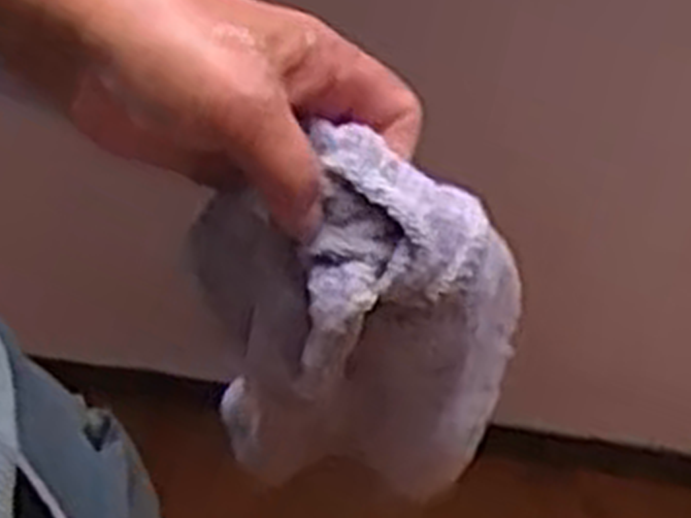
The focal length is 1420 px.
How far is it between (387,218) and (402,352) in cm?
6.4

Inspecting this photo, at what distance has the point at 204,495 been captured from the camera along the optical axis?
128.5 cm

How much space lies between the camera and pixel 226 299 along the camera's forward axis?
0.522 m

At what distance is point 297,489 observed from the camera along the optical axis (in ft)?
4.219

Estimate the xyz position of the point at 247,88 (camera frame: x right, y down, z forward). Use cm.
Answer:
(-3.1, -5.3, 44.8)

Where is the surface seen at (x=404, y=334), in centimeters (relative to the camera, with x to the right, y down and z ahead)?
(2.1, 2.7, 50.7)

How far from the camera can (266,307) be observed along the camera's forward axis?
50.2 cm

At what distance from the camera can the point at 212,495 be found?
1285 mm

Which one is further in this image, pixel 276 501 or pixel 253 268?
pixel 276 501

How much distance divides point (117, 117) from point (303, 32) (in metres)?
0.068

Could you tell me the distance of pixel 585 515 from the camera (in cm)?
131.8

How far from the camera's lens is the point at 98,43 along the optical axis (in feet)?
1.468

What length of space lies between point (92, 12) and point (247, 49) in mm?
50

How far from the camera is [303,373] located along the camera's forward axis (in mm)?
512

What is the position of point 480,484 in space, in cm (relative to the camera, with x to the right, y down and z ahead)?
(12.5, 20.9, 131.2)

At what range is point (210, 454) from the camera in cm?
128.7

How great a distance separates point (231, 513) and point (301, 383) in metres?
0.789

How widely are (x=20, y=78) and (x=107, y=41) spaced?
1.59 inches

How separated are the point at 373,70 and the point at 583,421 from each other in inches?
31.57
